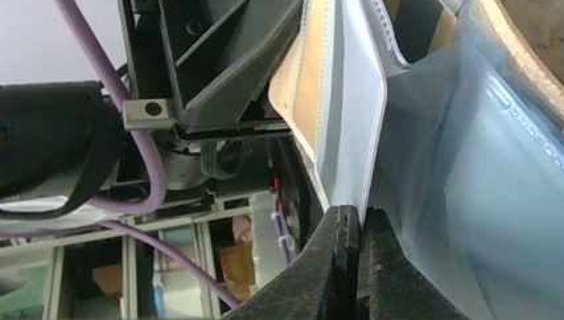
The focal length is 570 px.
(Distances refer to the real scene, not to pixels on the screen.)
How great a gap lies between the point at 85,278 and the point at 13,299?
286mm

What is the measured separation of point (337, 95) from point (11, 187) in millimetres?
196

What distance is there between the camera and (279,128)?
245mm

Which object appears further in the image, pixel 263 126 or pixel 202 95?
pixel 263 126

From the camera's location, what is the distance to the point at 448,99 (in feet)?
0.398

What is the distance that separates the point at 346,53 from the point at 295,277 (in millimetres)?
65

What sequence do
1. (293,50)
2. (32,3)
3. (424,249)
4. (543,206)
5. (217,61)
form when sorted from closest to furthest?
(543,206), (424,249), (293,50), (217,61), (32,3)

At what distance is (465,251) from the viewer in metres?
0.125

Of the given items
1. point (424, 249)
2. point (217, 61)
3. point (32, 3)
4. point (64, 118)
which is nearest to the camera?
point (424, 249)

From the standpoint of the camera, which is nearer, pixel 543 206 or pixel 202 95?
pixel 543 206

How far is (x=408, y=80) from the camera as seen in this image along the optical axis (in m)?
0.121

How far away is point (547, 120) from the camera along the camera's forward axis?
0.324ft

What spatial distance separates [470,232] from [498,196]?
0.013 m

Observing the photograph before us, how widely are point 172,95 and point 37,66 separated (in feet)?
1.862

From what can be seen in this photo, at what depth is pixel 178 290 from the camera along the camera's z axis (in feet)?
8.824

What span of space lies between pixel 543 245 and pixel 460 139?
0.095 feet

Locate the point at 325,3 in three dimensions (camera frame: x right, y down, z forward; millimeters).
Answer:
(12, -42, 152)

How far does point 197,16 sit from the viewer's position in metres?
0.236

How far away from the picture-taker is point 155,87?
0.794 ft

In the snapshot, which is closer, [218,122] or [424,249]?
[424,249]

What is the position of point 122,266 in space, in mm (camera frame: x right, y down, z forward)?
(-715, 487, 2815)

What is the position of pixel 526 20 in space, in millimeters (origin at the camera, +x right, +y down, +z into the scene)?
(57, -33, 127)

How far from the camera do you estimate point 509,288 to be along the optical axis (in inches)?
4.51
